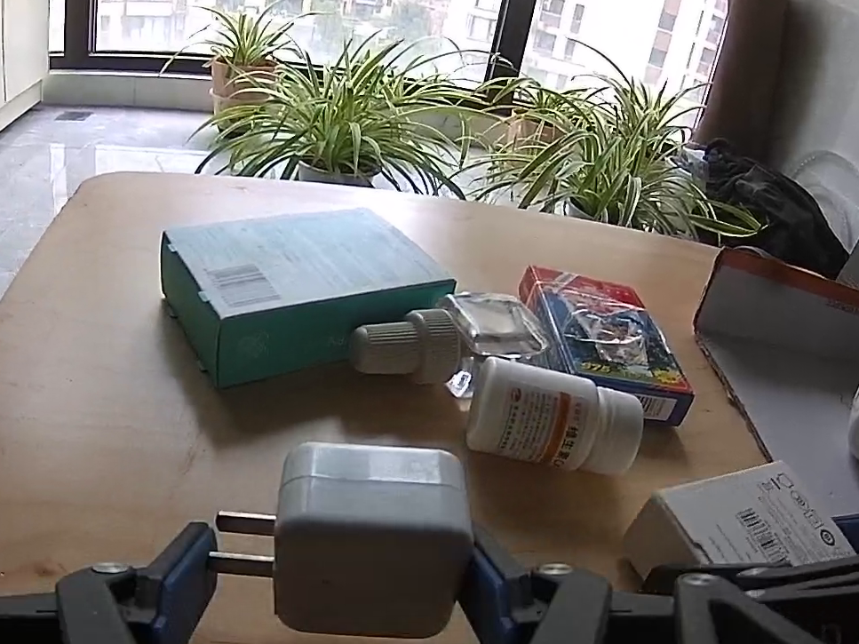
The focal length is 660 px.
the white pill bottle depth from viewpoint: 8.0 inches
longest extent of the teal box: 4.1 inches
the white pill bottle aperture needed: 1.2 inches
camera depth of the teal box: 8.9 inches
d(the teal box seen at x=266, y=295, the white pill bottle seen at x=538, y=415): 3.9 inches
